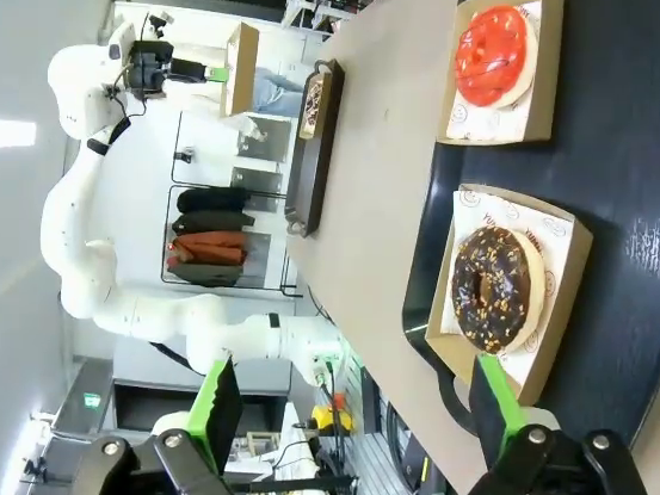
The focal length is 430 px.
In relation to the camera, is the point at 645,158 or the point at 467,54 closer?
the point at 645,158

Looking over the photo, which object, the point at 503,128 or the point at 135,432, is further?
the point at 135,432

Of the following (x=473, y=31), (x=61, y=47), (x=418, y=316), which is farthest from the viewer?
(x=61, y=47)

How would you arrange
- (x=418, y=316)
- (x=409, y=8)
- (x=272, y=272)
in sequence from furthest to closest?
(x=272, y=272) → (x=409, y=8) → (x=418, y=316)

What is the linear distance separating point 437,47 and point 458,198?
247 millimetres

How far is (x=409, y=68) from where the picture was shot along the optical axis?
549mm

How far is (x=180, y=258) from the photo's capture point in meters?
4.025

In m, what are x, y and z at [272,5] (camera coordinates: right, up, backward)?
(-0.576, 2.363, -3.746)

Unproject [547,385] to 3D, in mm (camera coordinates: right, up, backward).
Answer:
(154, -99, -270)

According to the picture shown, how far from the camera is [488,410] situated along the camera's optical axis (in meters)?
0.111

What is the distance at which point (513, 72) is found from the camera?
29.5 cm

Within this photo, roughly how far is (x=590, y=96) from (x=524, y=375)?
0.669 feet

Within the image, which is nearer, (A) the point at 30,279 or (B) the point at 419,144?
(B) the point at 419,144

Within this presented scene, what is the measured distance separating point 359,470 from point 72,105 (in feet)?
3.135

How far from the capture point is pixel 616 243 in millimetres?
228

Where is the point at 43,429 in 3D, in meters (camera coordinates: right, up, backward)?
(-2.400, -1.514, -2.816)

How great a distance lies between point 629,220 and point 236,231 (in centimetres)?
407.5

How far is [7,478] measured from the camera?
2191 mm

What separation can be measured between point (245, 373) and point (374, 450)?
3.926 meters

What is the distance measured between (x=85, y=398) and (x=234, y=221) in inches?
92.02

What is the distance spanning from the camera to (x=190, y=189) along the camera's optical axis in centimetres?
390.7

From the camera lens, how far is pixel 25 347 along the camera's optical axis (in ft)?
9.063

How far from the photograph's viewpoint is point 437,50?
18.87 inches
